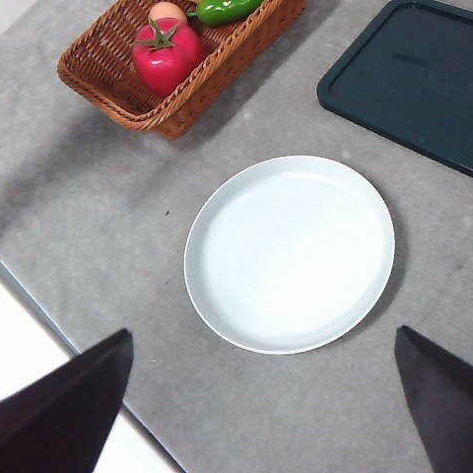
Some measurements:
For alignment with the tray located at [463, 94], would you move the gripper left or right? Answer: Right
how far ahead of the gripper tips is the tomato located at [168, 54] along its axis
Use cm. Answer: 40.2 cm
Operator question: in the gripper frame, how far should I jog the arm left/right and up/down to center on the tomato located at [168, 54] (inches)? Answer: Left: 4.0 in and up: 3.1 in
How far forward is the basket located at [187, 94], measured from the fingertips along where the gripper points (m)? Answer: 0.356 m
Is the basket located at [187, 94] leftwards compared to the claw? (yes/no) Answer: Yes
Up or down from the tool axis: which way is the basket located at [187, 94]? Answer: Up
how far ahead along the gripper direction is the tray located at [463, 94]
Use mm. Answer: 328 mm
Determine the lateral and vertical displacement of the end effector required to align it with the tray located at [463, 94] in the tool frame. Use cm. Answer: Right: 18.4 cm and up: 4.4 cm
